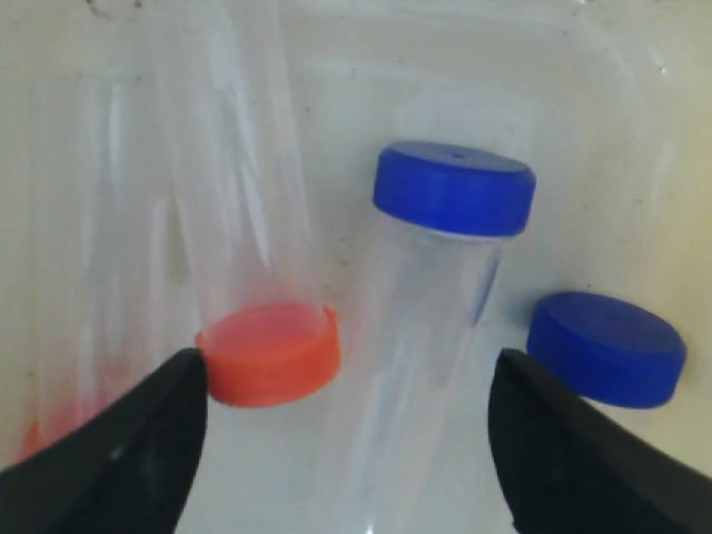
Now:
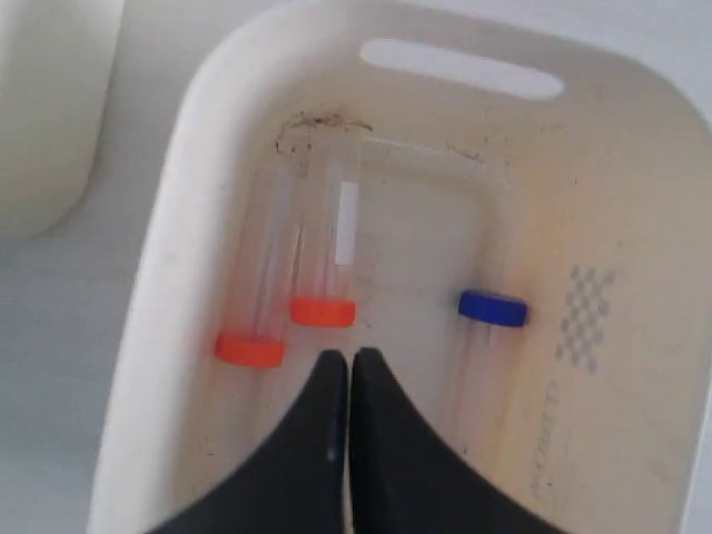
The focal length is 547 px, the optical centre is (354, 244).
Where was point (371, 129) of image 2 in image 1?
out of view
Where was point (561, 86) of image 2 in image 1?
out of view
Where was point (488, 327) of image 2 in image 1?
hidden
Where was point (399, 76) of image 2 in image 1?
out of view
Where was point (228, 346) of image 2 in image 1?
hidden
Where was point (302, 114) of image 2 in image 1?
out of view
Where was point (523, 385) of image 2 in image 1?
hidden
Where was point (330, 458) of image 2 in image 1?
on the gripper
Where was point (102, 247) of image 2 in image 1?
out of view
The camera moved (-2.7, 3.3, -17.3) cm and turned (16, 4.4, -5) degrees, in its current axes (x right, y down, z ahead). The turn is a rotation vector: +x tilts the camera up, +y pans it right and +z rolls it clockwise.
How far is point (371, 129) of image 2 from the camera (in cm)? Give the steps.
In image 1: out of view, so can't triangulate
Depth ≈ 30.6 cm
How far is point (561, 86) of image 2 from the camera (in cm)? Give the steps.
In image 1: out of view, so can't triangulate
Depth ≈ 20.3 cm
